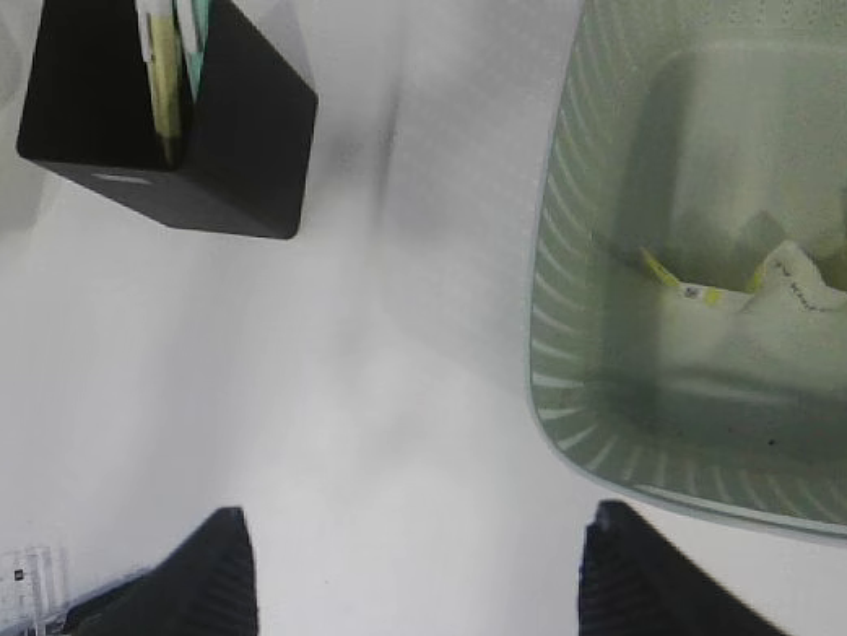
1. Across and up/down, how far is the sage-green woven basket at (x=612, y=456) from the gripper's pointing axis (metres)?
Right by 0.074 m; down by 0.075 m.
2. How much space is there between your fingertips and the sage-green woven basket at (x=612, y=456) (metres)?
0.177 m.
